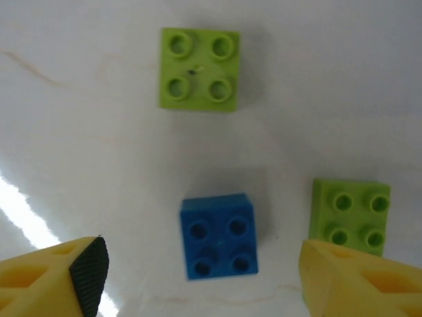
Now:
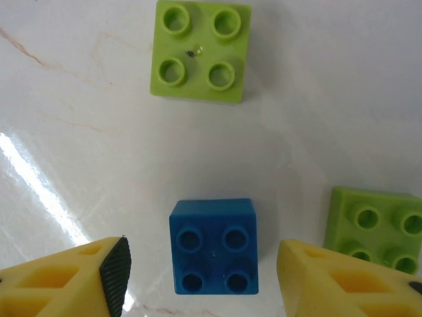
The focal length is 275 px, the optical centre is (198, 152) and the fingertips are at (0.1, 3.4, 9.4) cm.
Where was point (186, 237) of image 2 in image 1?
[196, 229]
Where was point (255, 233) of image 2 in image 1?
[253, 221]
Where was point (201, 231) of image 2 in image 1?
[208, 223]
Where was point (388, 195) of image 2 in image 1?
[358, 182]
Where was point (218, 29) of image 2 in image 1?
[215, 52]
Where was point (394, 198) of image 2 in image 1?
[363, 185]
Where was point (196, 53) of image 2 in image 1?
[196, 72]
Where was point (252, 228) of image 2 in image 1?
[250, 217]
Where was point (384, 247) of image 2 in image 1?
[358, 225]
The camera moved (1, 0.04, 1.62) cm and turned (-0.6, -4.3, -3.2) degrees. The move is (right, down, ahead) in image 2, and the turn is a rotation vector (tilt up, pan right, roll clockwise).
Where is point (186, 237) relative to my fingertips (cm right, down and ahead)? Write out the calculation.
In image 1: (196, 229)
Lens distortion: small
Corrected for the turn = (196, 229) rotated by (0.6, 4.3, 3.2) degrees = (212, 226)
Parallax in x = 212 − 186 = 26 px
Pixels from centre = 212 − 198 = 14 px
Depth = (focal length × move right − pixels from centre × move ahead) ÷ parallax = (275 × 1 − 14 × 1.62) ÷ 26 = (275 − 22.68) ÷ 26 = 252.32 ÷ 26 = 9.7 cm
Right of the camera = (x − centre x) × depth ÷ focal length = (186 − 198) × 9.7 ÷ 275 = -0.4 cm
Down from the camera = (y − centre y) × depth ÷ focal length = (237 − 152) × 9.7 ÷ 275 = 3.0 cm
From the fingertips = (right, down, depth) − fingertips = (-0.4, 3.0, 9.7) − (0.1, 3.4, 9.4) = (-0.5, -0.4, 0.3) cm
Between the fingers? yes
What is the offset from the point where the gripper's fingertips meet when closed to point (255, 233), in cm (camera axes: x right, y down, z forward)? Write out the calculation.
In image 1: (253, 221)
Lens distortion: small
Corrected for the turn = (253, 221) rotated by (0.6, 4.3, 3.2) degrees = (271, 223)
Parallax in x = 271 − 255 = 16 px
Pixels from centre = 271 − 198 = 73 px
Depth = (focal length × move right − pixels from centre × move ahead) ÷ parallax = (275 × 1 − 73 × 1.62) ÷ 16 = (275 − 118.26) ÷ 16 = 156.74 ÷ 16 = 9.8 cm
Right of the camera = (x − centre x) × depth ÷ focal length = (255 − 198) × 9.8 ÷ 275 = 2.0 cm
Down from the camera = (y − centre y) × depth ÷ focal length = (233 − 152) × 9.8 ÷ 275 = 2.9 cm
From the fingertips = (right, down, depth) − fingertips = (2.0, 2.9, 9.8) − (0.1, 3.4, 9.4) = (1.9, -0.5, 0.4) cm
Between the fingers? maybe
